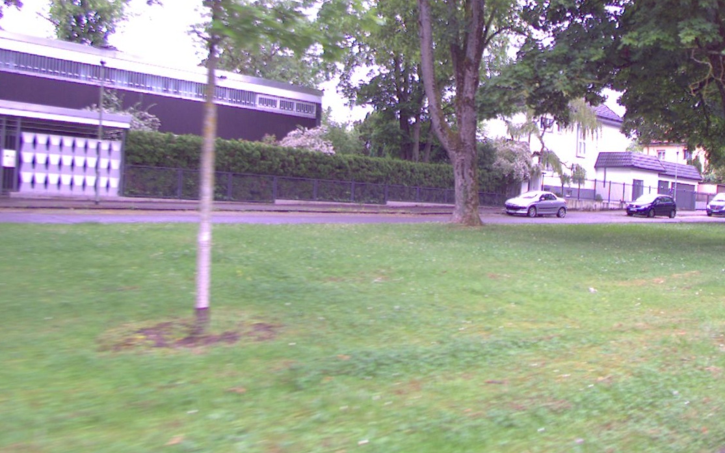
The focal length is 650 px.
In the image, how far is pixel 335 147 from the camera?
3338cm

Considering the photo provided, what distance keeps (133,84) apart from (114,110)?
2.29 m

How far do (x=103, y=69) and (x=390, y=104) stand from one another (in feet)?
45.5

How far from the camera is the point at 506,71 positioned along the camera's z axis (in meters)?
13.0

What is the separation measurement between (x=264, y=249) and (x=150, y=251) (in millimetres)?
1666

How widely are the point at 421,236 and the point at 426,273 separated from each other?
5702mm

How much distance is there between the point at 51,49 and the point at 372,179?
14763mm

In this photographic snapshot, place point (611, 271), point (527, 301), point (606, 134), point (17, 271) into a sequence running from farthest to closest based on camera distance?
point (606, 134) → point (611, 271) → point (17, 271) → point (527, 301)

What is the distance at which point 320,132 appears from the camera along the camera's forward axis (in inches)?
1282

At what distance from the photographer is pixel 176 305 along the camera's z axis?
6.36m

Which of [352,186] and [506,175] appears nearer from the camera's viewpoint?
[352,186]

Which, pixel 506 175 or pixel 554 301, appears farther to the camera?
pixel 506 175

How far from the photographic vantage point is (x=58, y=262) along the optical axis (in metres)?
8.54

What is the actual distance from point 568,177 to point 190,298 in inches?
1506

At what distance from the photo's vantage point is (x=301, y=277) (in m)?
7.75

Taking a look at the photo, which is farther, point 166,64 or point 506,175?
point 506,175

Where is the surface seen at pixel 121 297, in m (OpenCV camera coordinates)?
(-2.25, 0.64, 6.57)

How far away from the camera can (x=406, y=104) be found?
3503cm

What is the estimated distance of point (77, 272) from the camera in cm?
796

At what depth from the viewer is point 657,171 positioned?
53.2m

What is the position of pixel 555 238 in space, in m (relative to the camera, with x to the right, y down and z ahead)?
(4.72, 0.28, 15.28)

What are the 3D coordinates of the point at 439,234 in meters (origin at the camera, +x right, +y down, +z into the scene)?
(1.77, 0.19, 14.45)

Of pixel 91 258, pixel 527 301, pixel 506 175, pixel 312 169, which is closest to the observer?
pixel 527 301
